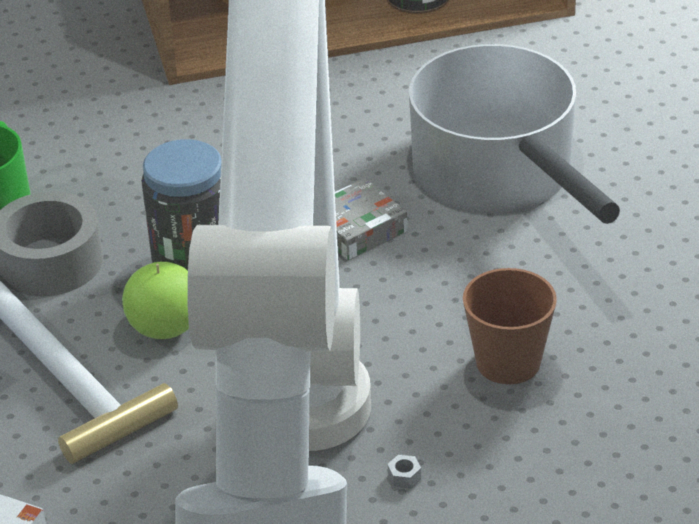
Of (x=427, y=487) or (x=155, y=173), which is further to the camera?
(x=155, y=173)

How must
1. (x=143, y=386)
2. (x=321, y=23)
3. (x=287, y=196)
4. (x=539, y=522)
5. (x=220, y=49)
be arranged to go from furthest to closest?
1. (x=220, y=49)
2. (x=143, y=386)
3. (x=539, y=522)
4. (x=321, y=23)
5. (x=287, y=196)

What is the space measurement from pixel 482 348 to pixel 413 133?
1.041 feet

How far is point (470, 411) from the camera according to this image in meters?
1.787

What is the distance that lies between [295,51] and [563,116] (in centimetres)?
62.3

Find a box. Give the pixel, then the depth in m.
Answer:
(365, 218), 1.965 m

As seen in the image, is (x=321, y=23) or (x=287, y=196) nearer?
(x=287, y=196)

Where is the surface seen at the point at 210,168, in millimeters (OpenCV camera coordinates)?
(-131, -88, 1849)

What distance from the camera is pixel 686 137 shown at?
2.095 meters

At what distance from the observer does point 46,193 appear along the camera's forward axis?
1982 millimetres

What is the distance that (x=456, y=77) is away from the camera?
2.088m

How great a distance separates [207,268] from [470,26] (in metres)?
1.007

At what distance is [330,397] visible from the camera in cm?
175.2

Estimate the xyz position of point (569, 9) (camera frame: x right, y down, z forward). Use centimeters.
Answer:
(25.3, -29.1, 227.7)

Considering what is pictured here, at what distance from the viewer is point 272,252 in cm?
132.0

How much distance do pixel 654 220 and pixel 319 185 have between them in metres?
0.510

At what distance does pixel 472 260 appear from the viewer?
6.400 feet

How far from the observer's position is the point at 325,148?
5.216 ft

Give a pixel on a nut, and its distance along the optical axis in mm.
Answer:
(404,465), 1730 mm
